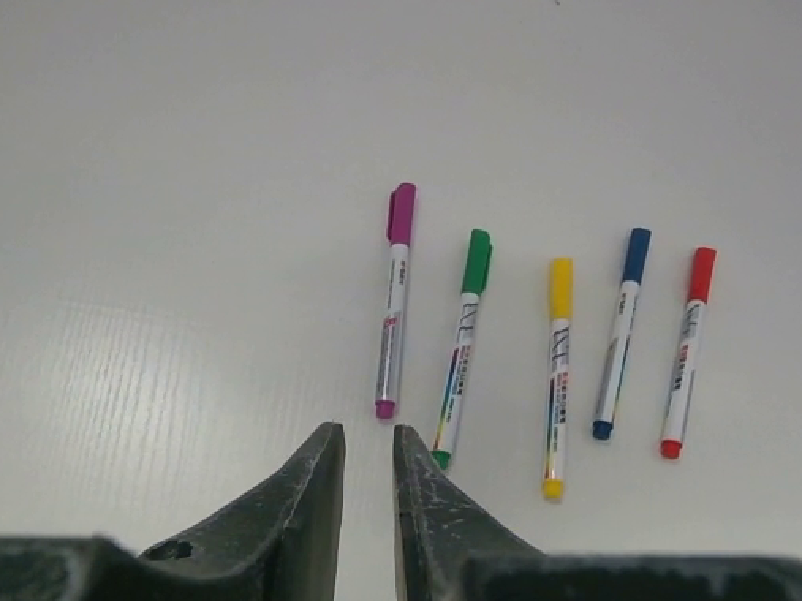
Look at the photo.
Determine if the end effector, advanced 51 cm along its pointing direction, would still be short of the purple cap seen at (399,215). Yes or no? No.
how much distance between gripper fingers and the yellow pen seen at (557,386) About 20.2 cm from the yellow pen seen at (557,386).
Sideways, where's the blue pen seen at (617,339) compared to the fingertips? 12.4 cm to the right, roughly.
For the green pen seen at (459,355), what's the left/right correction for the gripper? 3.2 cm to the right to line up with the green pen seen at (459,355).
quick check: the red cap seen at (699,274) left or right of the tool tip Right, judging by the image.
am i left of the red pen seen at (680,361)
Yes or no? Yes.
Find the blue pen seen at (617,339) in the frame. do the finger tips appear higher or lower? The finger tips are lower in the frame.
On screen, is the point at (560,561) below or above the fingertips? In the picture, the point at (560,561) is below the fingertips.
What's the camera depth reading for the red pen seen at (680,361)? Roughly 35.4 cm.
